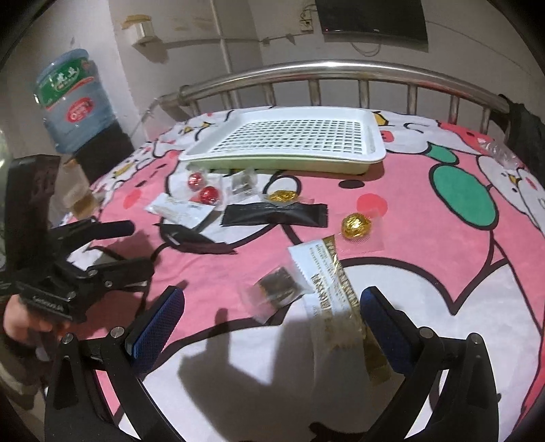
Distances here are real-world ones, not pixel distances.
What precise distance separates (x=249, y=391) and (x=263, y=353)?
0.096ft

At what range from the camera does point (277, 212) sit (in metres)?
0.203

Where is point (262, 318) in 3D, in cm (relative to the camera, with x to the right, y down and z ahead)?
(-0.6, 6.7, 14.5)

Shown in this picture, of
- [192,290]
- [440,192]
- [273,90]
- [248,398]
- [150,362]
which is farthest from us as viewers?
[273,90]

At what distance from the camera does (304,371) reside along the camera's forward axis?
4.37 inches

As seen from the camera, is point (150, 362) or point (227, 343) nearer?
point (150, 362)

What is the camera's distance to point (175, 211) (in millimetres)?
244

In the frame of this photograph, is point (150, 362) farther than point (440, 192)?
No

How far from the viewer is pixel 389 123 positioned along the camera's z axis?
372 millimetres

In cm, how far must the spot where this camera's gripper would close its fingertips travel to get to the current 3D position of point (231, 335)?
5.2

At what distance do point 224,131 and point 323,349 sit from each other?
43.1 centimetres

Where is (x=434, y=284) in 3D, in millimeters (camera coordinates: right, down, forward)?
(136, 47, 129)

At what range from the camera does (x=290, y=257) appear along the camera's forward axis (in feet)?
0.588

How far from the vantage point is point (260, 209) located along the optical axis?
0.686 feet

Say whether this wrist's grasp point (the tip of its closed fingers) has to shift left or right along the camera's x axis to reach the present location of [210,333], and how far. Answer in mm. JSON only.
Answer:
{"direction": "left", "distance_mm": 46}

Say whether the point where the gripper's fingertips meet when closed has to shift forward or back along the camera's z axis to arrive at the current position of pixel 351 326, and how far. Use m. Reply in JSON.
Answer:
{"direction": "back", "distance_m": 0.022}

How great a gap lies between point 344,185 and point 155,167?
14.74 inches

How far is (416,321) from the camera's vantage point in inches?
4.50

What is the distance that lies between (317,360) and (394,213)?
165 millimetres

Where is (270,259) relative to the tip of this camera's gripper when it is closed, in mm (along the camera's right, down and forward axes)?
(-1, -8, 53)

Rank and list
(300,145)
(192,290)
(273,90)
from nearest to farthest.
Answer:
(192,290) < (300,145) < (273,90)

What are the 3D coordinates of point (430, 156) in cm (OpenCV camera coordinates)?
(26.9, -12.0, 26.1)

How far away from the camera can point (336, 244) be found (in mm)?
181

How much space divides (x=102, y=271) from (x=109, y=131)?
0.759 meters

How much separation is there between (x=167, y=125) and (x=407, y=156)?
0.787 meters

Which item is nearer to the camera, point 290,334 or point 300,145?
point 290,334

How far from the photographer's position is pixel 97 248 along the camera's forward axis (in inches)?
9.24
